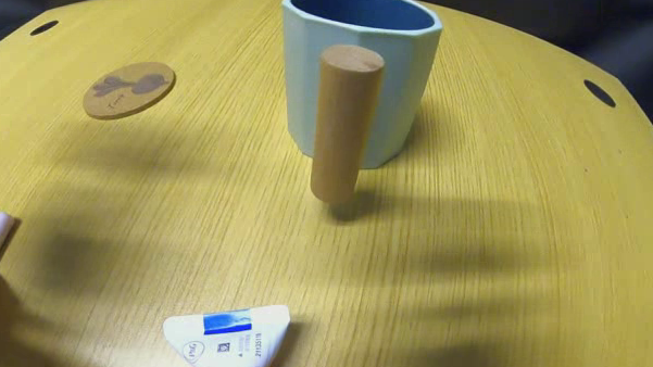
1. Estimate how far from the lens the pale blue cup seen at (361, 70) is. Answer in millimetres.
About 112 mm.
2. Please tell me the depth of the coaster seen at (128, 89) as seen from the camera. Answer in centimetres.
About 24.5 cm.
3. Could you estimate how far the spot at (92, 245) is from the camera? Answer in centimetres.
About 15.7 cm.
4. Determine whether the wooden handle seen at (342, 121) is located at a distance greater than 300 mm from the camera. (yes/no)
No.
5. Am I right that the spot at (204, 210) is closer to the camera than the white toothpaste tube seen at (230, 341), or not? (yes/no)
No.
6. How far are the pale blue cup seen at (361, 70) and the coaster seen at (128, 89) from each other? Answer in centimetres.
About 22.1 cm.
